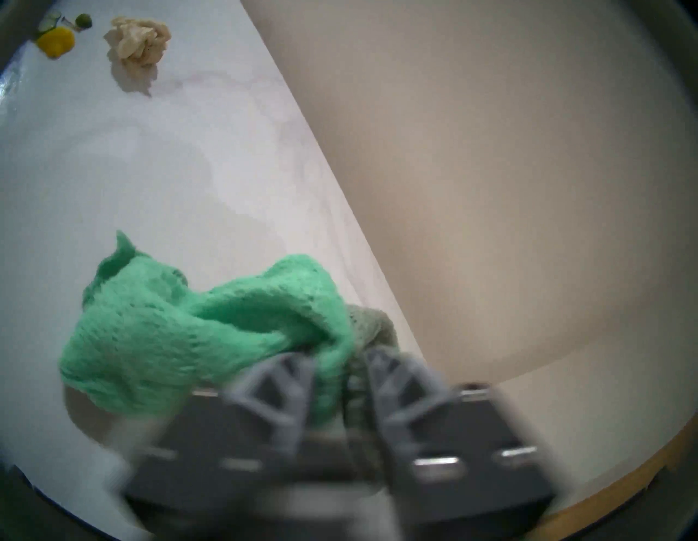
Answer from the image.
> Tell me how far into the scene pixel x=329, y=40 sits, measured from the camera. I need it in millimetres. Tell me briefly.
Depth: 826 mm.
> At what distance from the camera does pixel x=91, y=270 appear? I need it in millimetres. Tell me briefly.
Estimated at 106 mm.
> Which of pixel x=282, y=417 or pixel x=435, y=143 is the shorter distance from the camera? Tell me briefly.
Pixel x=282, y=417 sits closer.
> How far is pixel x=91, y=270 located from pixel x=282, y=417? I need it in millimetres. Tell me briefly.
About 118 mm apart.
> depth from camera for pixel x=149, y=219
I need it in millimetres. Tell me briefly.
Close to 150 mm.
> How far is pixel x=352, y=53 away from pixel x=329, y=40? I need it in millimetres. Tell me briefly.
roughly 98 mm
> what depth is pixel x=355, y=36 at
I need it in millimetres. Tell me briefly.
I'd estimate 806 mm.
> Distance of pixel x=352, y=53 from the lens? I need it in millimetres. Tell me briefly.
Maybe 824 mm.
